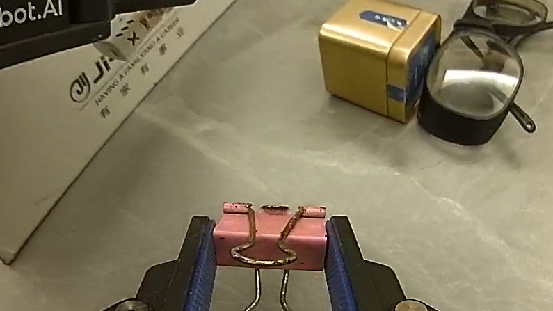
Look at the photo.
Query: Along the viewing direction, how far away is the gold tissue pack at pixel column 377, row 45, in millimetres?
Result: 202 millimetres.
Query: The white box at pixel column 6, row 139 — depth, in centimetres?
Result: 19.9 centimetres.
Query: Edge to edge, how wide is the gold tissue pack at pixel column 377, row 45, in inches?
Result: 2.3 inches.
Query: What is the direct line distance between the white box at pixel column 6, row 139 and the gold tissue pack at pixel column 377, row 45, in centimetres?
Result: 19.8 centimetres.
